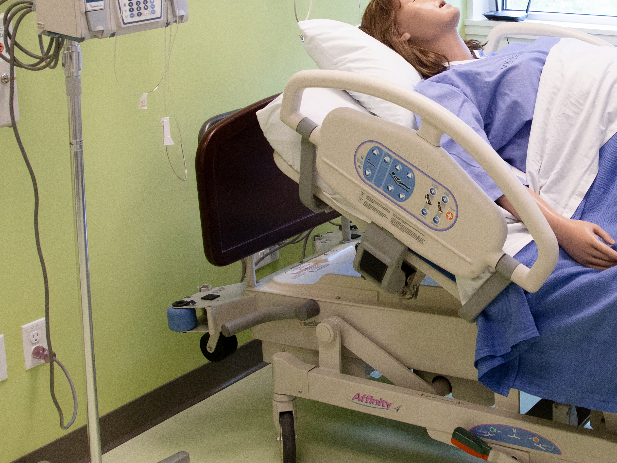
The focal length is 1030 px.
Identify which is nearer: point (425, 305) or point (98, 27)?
point (98, 27)

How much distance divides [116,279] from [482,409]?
3.31 feet

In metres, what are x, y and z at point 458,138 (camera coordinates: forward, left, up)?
(1.87, -0.27, 0.17)

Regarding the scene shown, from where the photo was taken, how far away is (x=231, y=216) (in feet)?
8.53

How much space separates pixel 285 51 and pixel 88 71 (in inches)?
27.8

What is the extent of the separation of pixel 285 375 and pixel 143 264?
50cm

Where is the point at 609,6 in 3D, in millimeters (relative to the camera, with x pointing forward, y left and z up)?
(3667, -1107, 831)

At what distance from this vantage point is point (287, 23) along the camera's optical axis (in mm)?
3032

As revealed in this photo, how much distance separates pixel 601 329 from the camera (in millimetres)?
1919

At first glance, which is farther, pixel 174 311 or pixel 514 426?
pixel 174 311

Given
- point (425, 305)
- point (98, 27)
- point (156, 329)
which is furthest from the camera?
point (156, 329)

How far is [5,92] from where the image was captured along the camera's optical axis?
88.4 inches

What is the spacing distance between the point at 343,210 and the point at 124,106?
2.49 feet

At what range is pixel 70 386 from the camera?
2625 millimetres

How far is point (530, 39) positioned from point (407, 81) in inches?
63.4

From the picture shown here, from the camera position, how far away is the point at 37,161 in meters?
2.45

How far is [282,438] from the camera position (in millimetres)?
2554

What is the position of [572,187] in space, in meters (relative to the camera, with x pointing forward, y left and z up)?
(2.18, -0.57, 0.09)

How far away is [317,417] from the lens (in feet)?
9.26

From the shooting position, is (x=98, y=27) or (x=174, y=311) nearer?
(x=98, y=27)

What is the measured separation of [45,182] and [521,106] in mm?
1107

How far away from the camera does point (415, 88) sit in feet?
7.80

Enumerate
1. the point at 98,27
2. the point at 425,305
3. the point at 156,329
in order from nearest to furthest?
the point at 98,27 < the point at 425,305 < the point at 156,329
